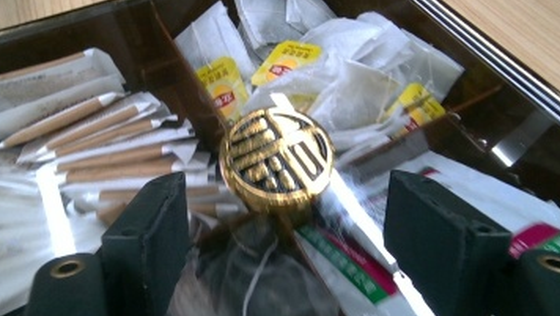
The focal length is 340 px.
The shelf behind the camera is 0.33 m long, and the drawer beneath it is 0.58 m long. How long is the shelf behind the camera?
The shelf behind the camera is 0.33 m long.
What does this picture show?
It shows a gripper close to the gold knob on the clear lid of a divided box filled with small packets.
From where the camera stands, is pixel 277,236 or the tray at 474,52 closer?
pixel 277,236
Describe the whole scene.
A dark brown divided box with a see-through lid sits on a light wooden surface, and a round gold knob is in the middle of the lid. The compartments hold thin paper-wrapped sticks, white packets with yellow tags, and other small packets. Two black gripper fingers reach in from the bottom of the view.
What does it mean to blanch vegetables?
Boil briefly, then cool in ice water
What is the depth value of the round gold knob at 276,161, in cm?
9.6
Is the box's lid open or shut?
Shut
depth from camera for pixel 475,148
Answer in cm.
18.5
